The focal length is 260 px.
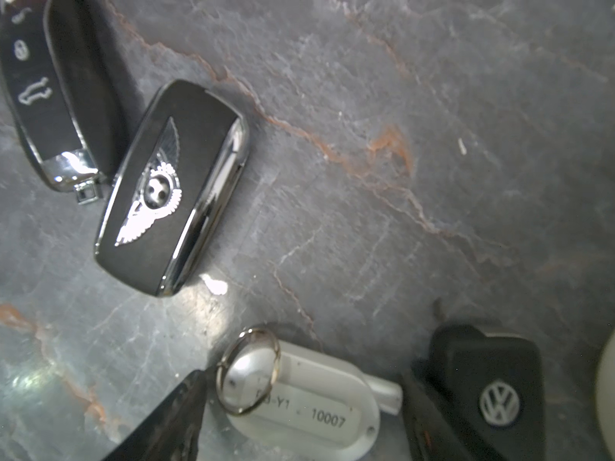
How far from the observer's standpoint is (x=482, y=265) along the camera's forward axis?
0.097 meters

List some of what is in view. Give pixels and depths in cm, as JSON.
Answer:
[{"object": "black VW-badged car key", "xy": [493, 391], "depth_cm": 8.0}, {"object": "oval silver tag", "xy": [314, 415], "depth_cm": 8.3}]

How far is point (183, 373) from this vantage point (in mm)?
99

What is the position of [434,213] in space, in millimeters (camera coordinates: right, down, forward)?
(47, -6, 97)

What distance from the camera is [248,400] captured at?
0.085 m

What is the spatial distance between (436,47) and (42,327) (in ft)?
0.597

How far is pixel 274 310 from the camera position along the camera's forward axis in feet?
0.323

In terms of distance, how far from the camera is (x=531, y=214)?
9.6 cm

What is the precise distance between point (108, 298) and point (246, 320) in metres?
0.055

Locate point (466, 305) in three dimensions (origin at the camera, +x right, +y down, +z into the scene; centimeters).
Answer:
(5.9, 2.6, 9.7)

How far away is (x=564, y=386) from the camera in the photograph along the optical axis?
0.097 metres

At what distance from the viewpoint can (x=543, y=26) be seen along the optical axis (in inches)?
3.74

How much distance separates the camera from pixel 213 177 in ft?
0.266

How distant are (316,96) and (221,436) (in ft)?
0.417

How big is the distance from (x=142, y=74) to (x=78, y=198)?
0.162 ft
